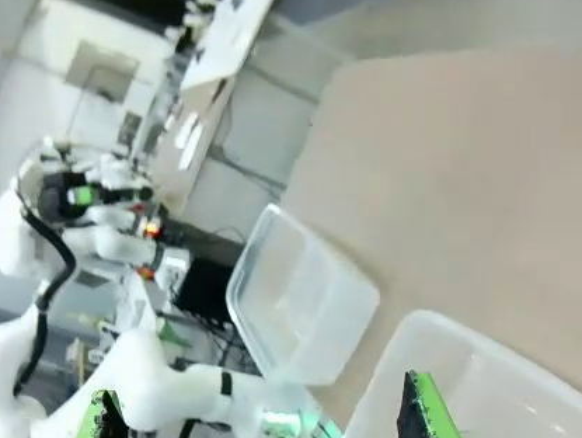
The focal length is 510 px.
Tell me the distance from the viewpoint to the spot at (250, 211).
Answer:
2.92 m.
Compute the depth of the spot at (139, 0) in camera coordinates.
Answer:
5.43 m.
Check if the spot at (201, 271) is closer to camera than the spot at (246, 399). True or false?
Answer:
False.
